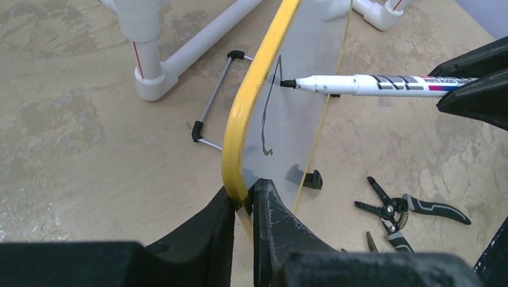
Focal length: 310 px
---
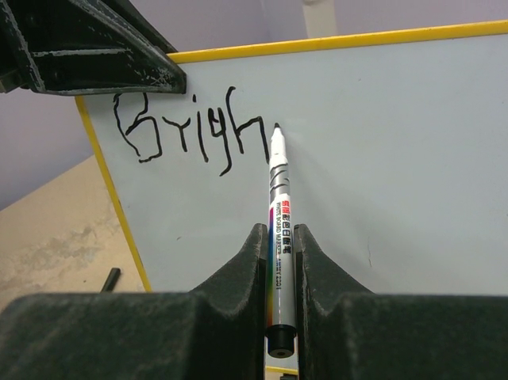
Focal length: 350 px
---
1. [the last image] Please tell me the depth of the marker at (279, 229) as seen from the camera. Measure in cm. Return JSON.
{"result_cm": 13.7}
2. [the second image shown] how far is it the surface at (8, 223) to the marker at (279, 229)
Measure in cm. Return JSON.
{"result_cm": 61.3}
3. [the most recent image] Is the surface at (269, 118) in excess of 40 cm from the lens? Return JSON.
{"result": false}
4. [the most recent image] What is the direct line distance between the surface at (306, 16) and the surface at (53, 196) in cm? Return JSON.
{"result_cm": 53.3}
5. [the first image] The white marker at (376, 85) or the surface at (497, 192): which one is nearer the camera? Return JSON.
{"result": "white marker at (376, 85)"}
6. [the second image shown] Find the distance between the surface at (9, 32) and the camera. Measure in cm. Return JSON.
{"result_cm": 18.9}
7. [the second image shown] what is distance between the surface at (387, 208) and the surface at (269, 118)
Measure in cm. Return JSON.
{"result_cm": 9.3}
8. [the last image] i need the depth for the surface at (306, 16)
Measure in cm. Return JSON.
{"result_cm": 27.4}
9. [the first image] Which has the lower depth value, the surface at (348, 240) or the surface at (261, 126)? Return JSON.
{"result": "surface at (261, 126)"}
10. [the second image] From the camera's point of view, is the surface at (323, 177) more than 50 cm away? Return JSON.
{"result": false}
